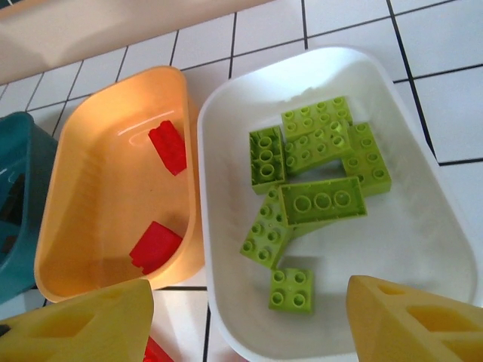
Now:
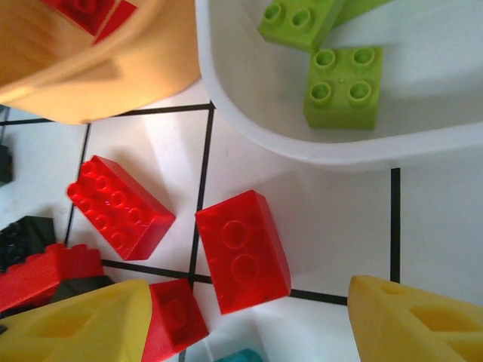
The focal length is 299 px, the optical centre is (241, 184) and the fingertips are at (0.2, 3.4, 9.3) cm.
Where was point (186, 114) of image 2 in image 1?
[193, 292]
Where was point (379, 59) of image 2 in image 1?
[309, 278]
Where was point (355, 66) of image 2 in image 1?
[296, 283]
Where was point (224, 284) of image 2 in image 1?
out of view
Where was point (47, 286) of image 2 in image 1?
out of view
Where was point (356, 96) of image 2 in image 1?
[297, 304]
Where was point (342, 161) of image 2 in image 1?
out of view
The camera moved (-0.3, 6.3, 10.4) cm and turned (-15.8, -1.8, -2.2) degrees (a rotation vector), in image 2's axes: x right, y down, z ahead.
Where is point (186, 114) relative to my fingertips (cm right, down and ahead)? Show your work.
Same point in image 1: (193, 292)
Lens distortion: small
Corrected for the turn = (193, 292) rotated by (15.8, 1.8, 2.2) degrees = (203, 203)
Shift in y = 203 - 114 = 89 px
Pixels from centre = 203 - 184 = 19 px
Depth = (focal length × move down - pixels from centre × move ahead) / shift = (299 × 6.3 - 19 × 10.4) / 89 = (1883.7 - 197.6) / 89 = 1686.1 / 89 = 18.9 cm
Right of the camera = (x - centre x) × depth / focal length = (186 - 241) × 18.9 / 299 = -3.5 cm
Down from the camera = (y - centre y) × depth / focal length = (114 - 184) × 18.9 / 299 = -4.4 cm
Offset = (right, down, depth) - fingertips = (-3.5, -4.4, 18.9) - (0.2, 3.4, 9.3) = (-3.7, -7.8, 9.6) cm
Between the fingers? no
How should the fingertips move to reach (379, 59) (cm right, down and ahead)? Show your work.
Same point in image 1: (309, 278)
Lens distortion: small
Corrected for the turn = (309, 278) rotated by (15.8, 1.8, 2.2) degrees = (314, 196)
Shift in y = 196 - 59 = 137 px
Pixels from centre = 196 - 184 = 12 px
Depth = (focal length × move down - pixels from centre × move ahead) / shift = (299 × 6.3 - 12 × 10.4) / 137 = (1883.7 - 124.8) / 137 = 1758.9 / 137 = 12.8 cm
Right of the camera = (x - centre x) × depth / focal length = (379 - 241) × 12.8 / 299 = 5.9 cm
Down from the camera = (y - centre y) × depth / focal length = (59 - 184) × 12.8 / 299 = -5.4 cm
Offset = (right, down, depth) - fingertips = (5.9, -5.4, 12.8) - (0.2, 3.4, 9.3) = (5.7, -8.8, 3.5) cm
Between the fingers? no
